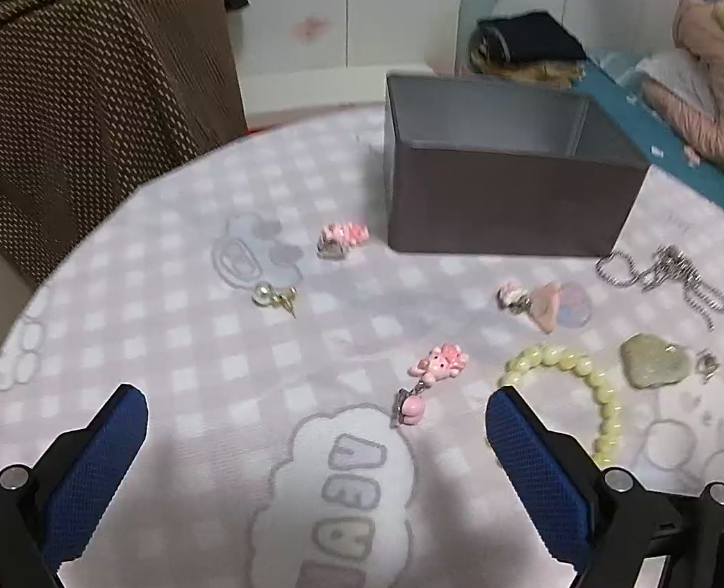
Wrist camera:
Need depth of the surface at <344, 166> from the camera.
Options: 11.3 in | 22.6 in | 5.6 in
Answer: 11.3 in
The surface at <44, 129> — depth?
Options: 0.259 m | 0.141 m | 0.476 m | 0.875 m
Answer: 0.476 m
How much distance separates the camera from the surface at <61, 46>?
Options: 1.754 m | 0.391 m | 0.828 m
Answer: 0.391 m
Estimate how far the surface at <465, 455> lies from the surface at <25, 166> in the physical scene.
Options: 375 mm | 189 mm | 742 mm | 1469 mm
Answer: 742 mm
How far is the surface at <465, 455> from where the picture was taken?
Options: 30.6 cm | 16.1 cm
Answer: 16.1 cm
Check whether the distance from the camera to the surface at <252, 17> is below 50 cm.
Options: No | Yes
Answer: No
